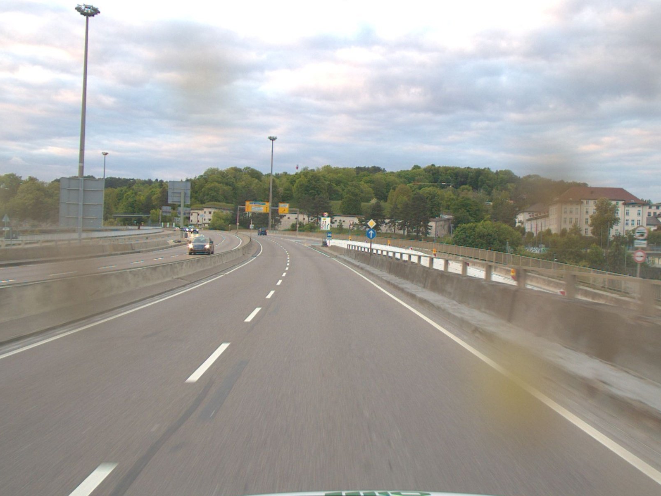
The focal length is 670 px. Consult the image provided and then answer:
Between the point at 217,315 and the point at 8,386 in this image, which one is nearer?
the point at 8,386

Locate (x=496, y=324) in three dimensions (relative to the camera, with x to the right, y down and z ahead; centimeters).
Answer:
(289, 127, 1158)

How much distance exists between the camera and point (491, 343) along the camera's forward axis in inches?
414

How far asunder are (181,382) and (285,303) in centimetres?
979

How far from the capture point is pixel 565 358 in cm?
796

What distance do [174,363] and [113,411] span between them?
2479mm

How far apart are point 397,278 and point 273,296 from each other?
735cm

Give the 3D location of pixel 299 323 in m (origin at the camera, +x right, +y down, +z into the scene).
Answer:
(-0.60, 1.40, 13.00)

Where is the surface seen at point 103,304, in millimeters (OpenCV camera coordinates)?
(-5307, 1245, 15719)

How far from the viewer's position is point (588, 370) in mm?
7286

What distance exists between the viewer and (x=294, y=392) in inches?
277

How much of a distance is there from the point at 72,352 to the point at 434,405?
18.5 feet

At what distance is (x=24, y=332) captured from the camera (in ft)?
35.8

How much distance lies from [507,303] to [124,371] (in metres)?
7.25

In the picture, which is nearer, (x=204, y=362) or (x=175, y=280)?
(x=204, y=362)

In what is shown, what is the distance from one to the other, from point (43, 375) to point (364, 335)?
524 cm

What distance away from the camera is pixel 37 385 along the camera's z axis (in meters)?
7.24

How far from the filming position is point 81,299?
50.0ft

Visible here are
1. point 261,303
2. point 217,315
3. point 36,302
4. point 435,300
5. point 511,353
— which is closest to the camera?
point 511,353

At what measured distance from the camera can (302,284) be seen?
25.3m

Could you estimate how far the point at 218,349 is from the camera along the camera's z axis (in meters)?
9.78

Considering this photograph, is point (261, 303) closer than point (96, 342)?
No

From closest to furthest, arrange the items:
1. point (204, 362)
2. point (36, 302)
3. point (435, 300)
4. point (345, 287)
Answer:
point (204, 362) < point (36, 302) < point (435, 300) < point (345, 287)
